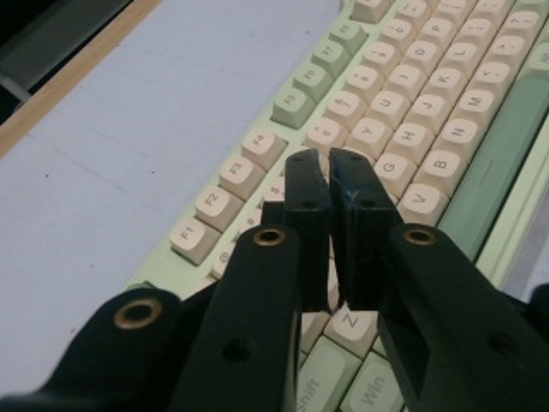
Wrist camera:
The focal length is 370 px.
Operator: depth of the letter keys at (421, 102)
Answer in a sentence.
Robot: The depth is 6.8 in.
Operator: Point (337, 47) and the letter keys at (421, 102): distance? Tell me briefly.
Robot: Best guess: 2.4 in.
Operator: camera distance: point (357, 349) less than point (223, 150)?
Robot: Yes
